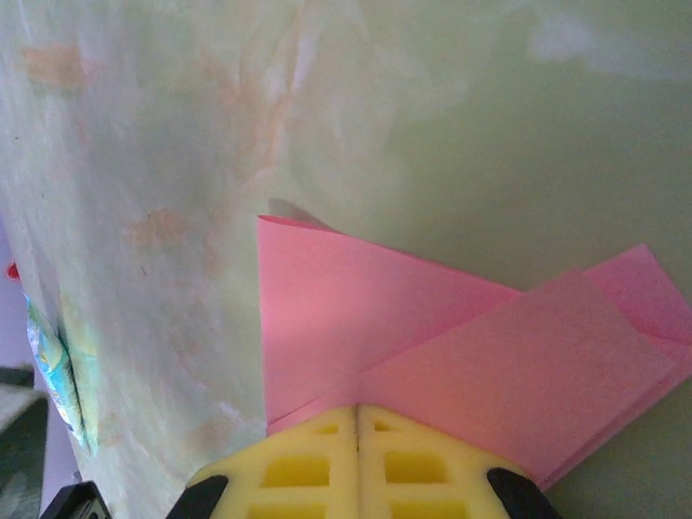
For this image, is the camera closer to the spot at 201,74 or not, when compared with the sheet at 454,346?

No.

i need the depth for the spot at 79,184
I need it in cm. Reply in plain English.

Looking through the camera, the spot at 79,184 is about 22.1 centimetres away.

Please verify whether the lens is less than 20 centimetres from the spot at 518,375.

Yes.

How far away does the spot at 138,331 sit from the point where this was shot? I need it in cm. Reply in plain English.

In camera coordinates, the spot at 138,331 has a depth of 20.5 centimetres.

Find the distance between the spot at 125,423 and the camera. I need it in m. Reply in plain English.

From the lens, the spot at 125,423 is about 0.278 metres away.

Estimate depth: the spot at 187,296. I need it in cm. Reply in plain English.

The camera sees the spot at 187,296 at a depth of 15.1 centimetres.

